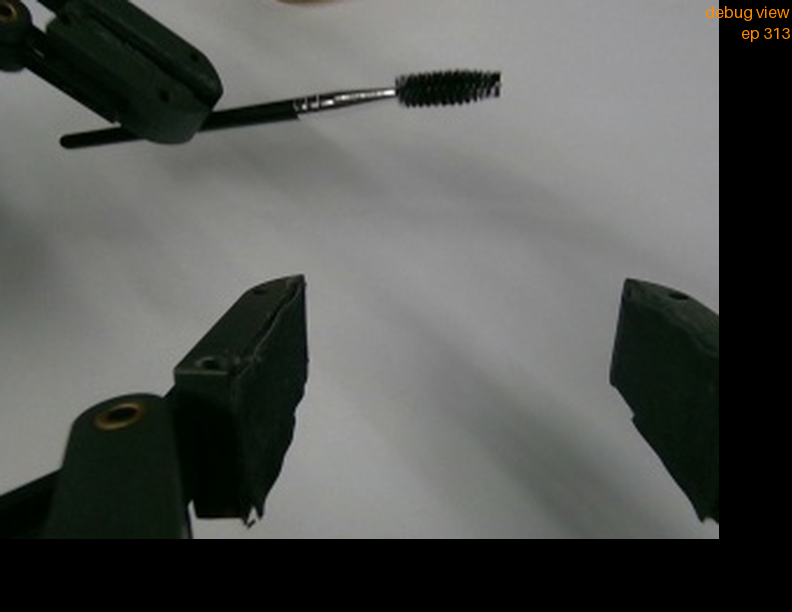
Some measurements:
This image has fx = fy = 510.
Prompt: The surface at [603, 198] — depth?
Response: Somewhere near 18.1 centimeters.

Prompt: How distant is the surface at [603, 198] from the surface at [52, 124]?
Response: Straight line: 31.8 centimeters.

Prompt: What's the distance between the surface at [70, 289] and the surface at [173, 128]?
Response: Estimated: 13.6 centimeters.

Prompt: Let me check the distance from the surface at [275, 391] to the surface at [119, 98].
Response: Approximately 10.4 centimeters.

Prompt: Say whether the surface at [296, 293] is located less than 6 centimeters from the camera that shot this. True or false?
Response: False

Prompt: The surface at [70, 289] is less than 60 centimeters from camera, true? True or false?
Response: True

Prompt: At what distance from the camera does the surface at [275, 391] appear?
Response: 8.0 centimeters, roughly.

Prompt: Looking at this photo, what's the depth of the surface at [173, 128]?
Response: It's about 14.9 centimeters away.

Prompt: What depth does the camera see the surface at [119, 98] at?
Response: 14.3 centimeters.

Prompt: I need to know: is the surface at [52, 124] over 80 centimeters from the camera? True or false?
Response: False

